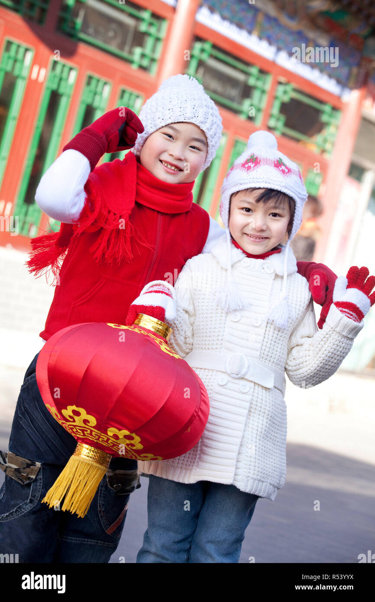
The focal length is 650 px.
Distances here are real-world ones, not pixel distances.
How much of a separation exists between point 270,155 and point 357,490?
339cm

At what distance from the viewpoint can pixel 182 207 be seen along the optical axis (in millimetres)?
1938

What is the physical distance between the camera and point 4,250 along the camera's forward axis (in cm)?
588

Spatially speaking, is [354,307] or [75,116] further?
[75,116]

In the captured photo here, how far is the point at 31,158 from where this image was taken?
19.9 ft

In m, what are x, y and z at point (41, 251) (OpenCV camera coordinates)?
(-0.43, -0.15, 1.92)

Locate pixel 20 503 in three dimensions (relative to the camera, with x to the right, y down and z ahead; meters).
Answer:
(-0.45, 0.54, 1.74)

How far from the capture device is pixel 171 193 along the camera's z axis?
1906 millimetres

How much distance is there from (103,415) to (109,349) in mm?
154

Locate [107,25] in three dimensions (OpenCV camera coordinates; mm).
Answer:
(-780, -2675, 6301)

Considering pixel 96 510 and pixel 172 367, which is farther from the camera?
pixel 96 510

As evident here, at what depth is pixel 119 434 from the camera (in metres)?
1.53

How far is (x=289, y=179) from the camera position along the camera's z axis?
1918 millimetres

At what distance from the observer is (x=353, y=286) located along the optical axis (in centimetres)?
186

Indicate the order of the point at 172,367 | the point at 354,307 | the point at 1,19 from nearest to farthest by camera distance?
the point at 172,367, the point at 354,307, the point at 1,19

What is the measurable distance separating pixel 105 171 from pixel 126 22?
509 centimetres

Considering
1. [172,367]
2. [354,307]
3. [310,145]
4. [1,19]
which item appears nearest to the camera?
[172,367]

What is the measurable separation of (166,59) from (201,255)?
202 inches

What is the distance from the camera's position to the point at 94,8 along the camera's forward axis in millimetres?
6184

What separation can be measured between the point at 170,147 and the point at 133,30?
16.7 ft

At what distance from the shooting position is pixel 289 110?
7.71 metres

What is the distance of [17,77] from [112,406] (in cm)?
519

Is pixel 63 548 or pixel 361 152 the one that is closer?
pixel 63 548
